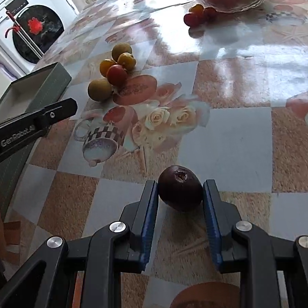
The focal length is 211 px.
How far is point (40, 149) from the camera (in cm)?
22.3
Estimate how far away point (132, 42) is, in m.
0.280
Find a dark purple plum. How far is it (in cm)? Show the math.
Pixel: (180, 188)
Edge pixels: (162, 171), (197, 206)
Size in the image = √((197 − 162)² + (206 − 171)²) = 49 px
True size ≈ 2.8 cm
Depth = focal length × true size ÷ size in the image = 211 × 2.8 ÷ 49 = 12.1 cm
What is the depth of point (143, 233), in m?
0.077
